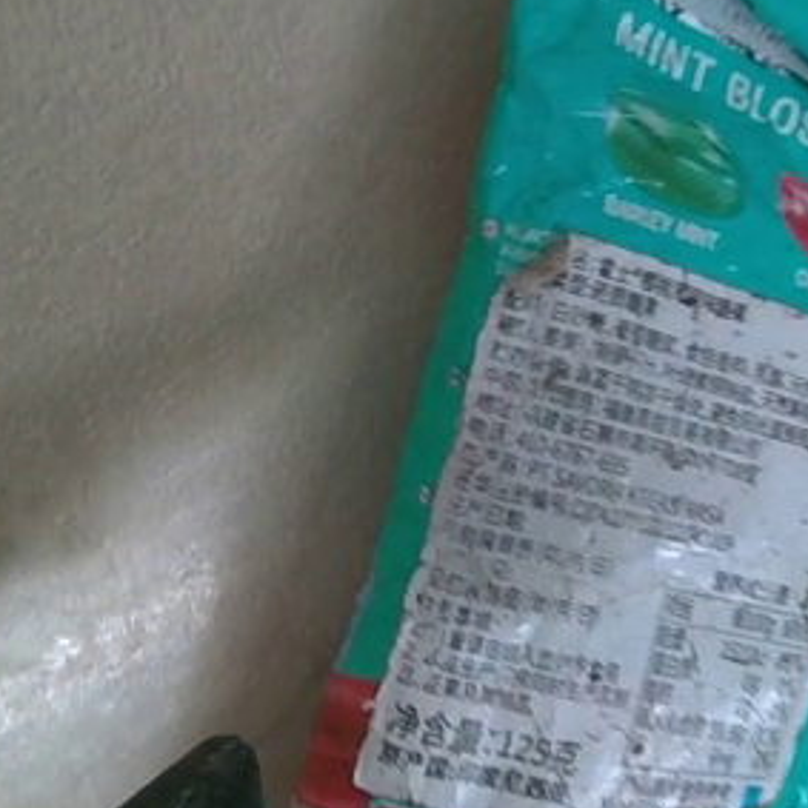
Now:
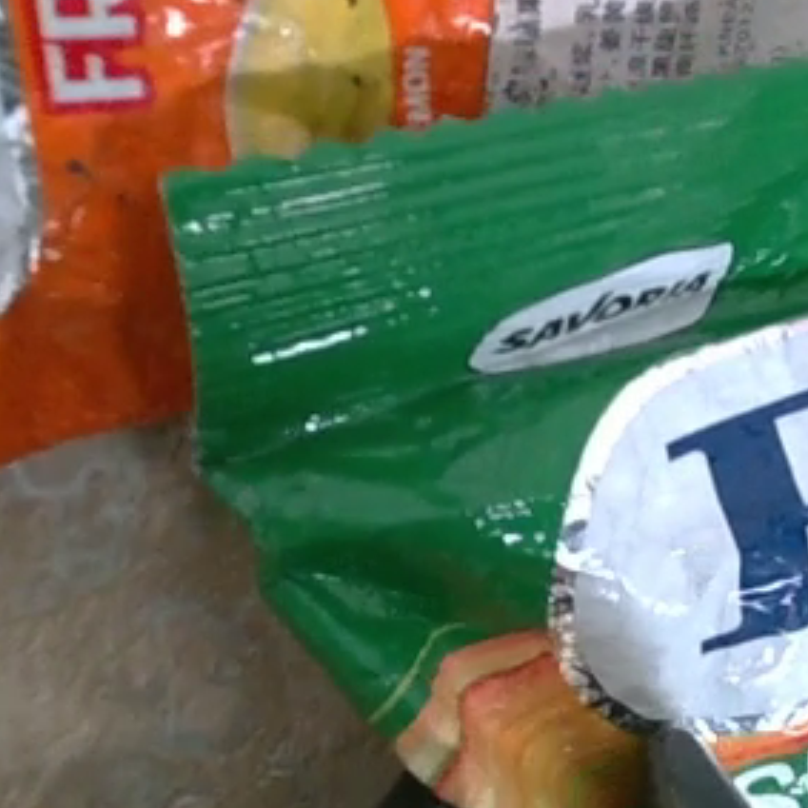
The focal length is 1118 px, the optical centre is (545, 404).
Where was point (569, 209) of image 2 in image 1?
moved
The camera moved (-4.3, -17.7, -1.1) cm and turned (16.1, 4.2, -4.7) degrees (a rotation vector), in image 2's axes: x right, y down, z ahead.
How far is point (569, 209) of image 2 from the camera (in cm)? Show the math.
Same point in image 1: it moved, so can't triangulate
Estimated depth ≈ 7.6 cm
